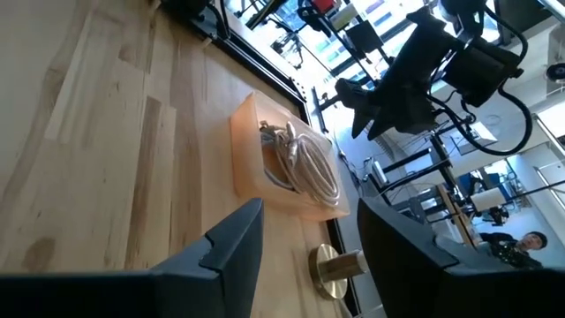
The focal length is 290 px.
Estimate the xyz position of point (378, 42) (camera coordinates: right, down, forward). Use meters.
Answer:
(0.956, -1.258, 3.032)

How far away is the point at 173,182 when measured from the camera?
36.0 centimetres

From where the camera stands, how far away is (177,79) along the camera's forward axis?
456 mm

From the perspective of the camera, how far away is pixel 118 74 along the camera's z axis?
369 millimetres

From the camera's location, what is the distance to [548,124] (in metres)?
4.25

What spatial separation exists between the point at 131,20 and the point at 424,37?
1.415 feet

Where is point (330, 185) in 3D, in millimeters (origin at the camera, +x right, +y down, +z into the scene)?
(78, 48, 537)

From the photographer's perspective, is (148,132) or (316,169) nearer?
(148,132)

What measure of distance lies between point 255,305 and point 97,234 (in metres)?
0.21

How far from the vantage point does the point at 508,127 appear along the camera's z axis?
4.44 metres

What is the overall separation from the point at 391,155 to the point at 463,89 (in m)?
4.38

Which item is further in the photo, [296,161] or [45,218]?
[296,161]

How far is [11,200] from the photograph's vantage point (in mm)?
229

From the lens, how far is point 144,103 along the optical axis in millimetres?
381

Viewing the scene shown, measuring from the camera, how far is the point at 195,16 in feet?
1.79

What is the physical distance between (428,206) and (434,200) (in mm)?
108

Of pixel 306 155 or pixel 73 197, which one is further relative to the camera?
pixel 306 155

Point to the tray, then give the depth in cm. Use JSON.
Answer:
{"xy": [287, 172], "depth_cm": 49.1}
